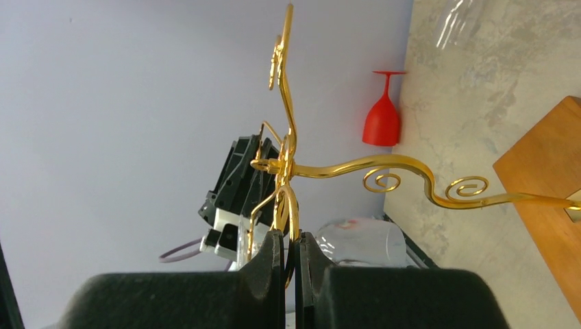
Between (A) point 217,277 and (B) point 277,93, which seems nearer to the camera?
(A) point 217,277

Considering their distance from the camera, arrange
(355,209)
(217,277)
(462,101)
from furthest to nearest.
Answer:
(355,209)
(462,101)
(217,277)

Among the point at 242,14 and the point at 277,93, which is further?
the point at 277,93

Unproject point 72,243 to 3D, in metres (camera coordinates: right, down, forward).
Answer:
(-0.554, 0.186, 0.729)

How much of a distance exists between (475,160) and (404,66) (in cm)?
29.9

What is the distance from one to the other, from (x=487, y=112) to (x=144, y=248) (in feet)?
2.654

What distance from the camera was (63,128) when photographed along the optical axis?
25.01 inches

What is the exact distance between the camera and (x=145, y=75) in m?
0.625

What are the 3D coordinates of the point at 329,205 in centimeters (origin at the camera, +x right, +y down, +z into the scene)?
(8.9, 10.1, 80.3)

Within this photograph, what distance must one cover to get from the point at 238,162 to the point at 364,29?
0.466 meters

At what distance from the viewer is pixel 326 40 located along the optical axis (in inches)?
26.14

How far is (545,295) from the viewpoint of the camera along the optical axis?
0.378 meters

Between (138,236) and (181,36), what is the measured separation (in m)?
0.495

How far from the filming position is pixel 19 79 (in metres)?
0.592

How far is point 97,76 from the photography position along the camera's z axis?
0.611m

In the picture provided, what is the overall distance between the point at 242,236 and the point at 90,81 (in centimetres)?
49.2

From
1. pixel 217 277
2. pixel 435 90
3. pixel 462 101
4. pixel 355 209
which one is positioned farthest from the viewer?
pixel 355 209

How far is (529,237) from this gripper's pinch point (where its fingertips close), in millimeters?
406

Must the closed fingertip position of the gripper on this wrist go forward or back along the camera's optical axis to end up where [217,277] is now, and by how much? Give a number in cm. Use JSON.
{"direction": "back", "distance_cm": 11.5}

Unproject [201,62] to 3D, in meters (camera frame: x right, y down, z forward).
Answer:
(-0.204, -0.227, 0.635)

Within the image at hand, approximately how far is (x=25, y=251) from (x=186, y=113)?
0.531 m

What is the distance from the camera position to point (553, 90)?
35.8cm

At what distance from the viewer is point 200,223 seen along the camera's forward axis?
76.7 cm

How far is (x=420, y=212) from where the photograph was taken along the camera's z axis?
63.7cm

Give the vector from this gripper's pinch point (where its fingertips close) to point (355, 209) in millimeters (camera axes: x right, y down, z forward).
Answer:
(167, 86, 673)

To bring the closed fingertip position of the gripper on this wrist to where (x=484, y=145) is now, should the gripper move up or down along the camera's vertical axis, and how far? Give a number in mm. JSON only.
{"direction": "up", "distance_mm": 62}

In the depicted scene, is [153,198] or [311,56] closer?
[311,56]
